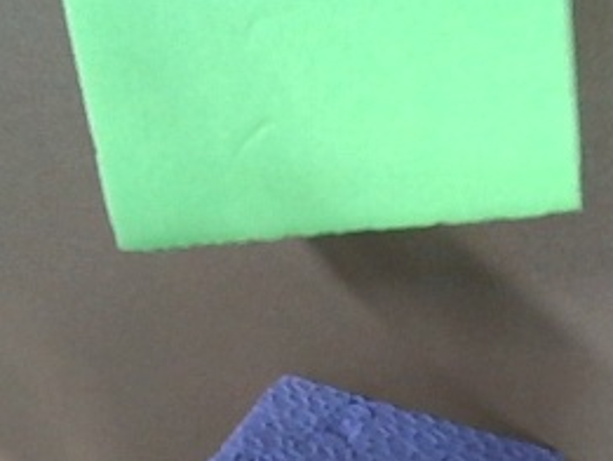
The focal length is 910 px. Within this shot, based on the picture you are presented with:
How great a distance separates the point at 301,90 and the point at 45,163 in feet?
0.318

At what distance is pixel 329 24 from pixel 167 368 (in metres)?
0.105

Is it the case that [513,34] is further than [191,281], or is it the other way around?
[191,281]

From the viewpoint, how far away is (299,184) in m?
0.111

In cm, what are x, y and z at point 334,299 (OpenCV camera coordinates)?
(0.6, 1.4, 17.9)

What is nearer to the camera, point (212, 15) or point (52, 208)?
point (212, 15)

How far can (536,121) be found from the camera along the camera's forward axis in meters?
0.102

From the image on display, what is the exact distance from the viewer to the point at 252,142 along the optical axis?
0.367 feet

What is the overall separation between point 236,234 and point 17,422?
11.5cm

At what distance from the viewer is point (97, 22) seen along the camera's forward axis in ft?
0.375

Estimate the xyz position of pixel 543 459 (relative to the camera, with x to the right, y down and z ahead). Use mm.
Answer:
(45, 44, 168)

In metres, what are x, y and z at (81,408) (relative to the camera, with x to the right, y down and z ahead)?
(-0.049, 0.039, 0.200)

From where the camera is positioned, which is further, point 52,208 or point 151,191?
point 52,208

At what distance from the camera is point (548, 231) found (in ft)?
0.540

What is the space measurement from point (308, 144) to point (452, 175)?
0.017m

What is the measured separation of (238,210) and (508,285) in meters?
0.073

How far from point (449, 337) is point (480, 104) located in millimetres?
79

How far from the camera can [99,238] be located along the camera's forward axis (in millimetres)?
191

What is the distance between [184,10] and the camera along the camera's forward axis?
0.364ft

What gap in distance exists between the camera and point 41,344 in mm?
200

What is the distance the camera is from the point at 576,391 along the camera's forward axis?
169 mm
